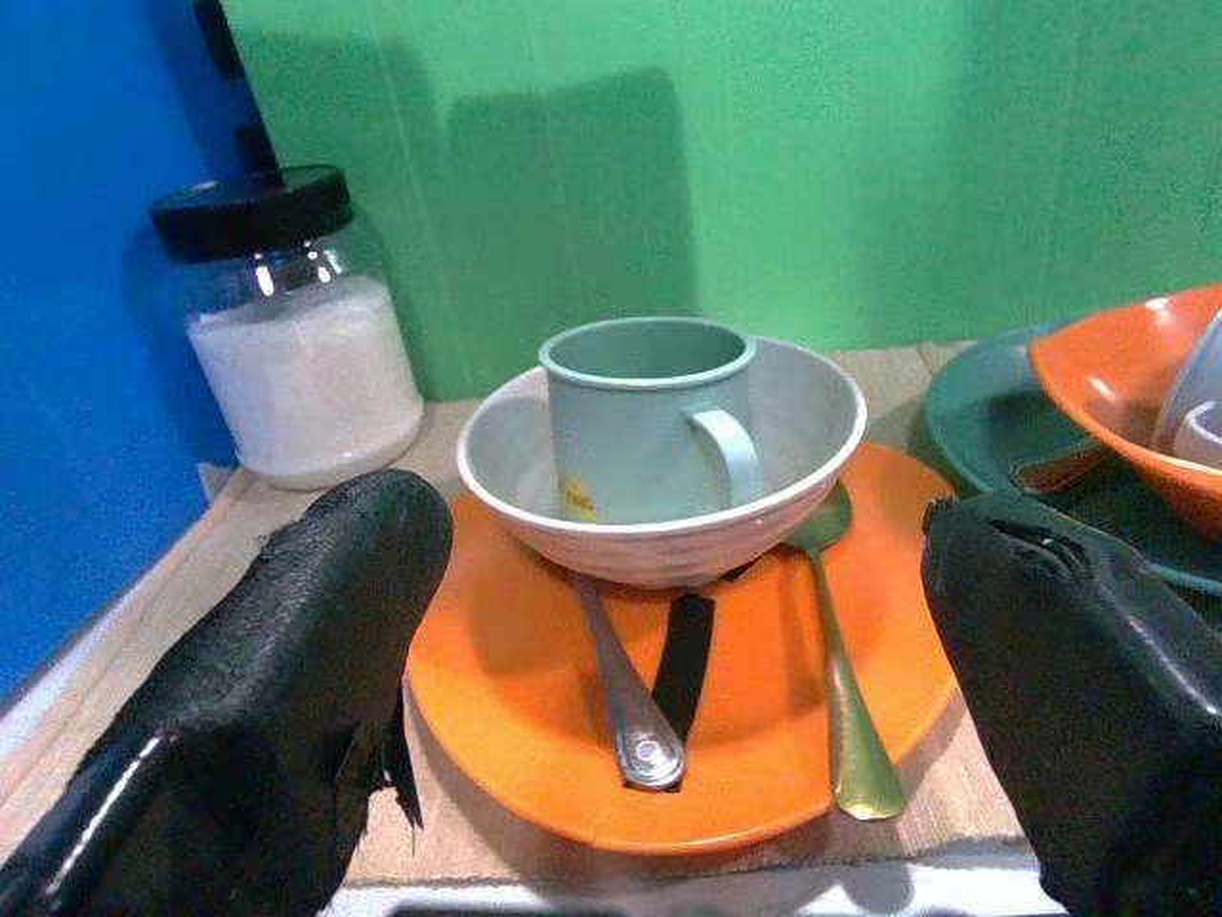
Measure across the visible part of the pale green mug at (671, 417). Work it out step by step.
Physical size ≈ 7.2 cm
Edges: (552, 425), (749, 413)
Apparent size = √((749 - 552)² + (425 - 413)²) = 197 px
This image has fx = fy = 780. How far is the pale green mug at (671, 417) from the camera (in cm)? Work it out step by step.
Depth = focal length · physical size / apparent size = 780 · 7.2 / 197 = 28.5 cm
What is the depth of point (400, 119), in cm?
42.1
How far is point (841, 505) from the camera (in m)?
0.332
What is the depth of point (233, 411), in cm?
41.2
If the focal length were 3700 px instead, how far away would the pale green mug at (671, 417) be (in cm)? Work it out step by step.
Depth = focal length · physical size / apparent size = 3700 · 7.2 / 197 = 135.2 cm
